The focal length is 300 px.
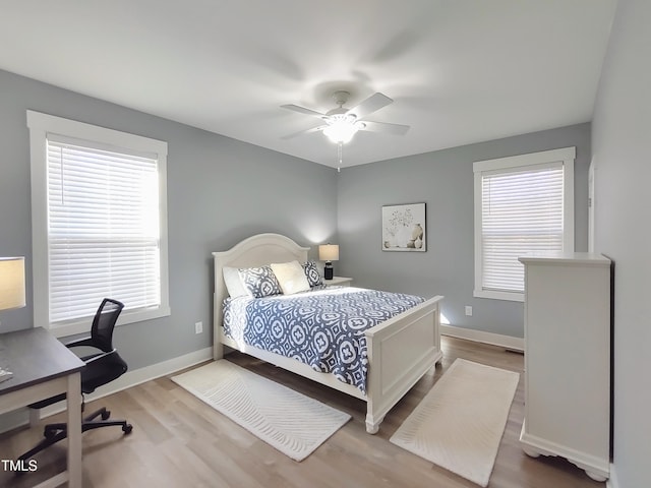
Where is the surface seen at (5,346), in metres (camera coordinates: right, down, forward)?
(-1.99, 0.64, 1.88)

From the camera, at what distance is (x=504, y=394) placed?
2645 mm

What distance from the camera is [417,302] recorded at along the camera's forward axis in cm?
304

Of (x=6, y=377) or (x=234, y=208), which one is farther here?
(x=234, y=208)

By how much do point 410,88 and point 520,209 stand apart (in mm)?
2273

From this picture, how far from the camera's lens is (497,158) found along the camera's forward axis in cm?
380

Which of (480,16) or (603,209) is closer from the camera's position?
(480,16)

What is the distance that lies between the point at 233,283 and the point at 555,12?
340cm

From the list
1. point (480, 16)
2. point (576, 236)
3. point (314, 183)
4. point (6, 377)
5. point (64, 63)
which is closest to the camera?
point (6, 377)

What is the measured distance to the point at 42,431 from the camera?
7.22ft

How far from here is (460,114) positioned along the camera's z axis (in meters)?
3.02

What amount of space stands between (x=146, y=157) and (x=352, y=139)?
2.31 meters

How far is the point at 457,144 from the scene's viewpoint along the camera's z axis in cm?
404

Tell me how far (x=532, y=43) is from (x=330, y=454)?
294 centimetres

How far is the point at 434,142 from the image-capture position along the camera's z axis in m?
3.95

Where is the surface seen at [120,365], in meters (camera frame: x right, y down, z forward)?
(-1.46, 0.87, 2.16)

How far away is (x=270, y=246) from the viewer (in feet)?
13.3

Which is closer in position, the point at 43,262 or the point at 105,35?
the point at 105,35

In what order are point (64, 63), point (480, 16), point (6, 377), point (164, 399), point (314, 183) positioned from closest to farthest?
1. point (6, 377)
2. point (480, 16)
3. point (64, 63)
4. point (164, 399)
5. point (314, 183)

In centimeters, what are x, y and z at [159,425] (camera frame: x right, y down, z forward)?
(-125, 136, 227)

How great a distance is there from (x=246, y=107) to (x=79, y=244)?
6.19ft

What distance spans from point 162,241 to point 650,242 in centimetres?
345

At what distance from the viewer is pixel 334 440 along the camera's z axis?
6.85 feet
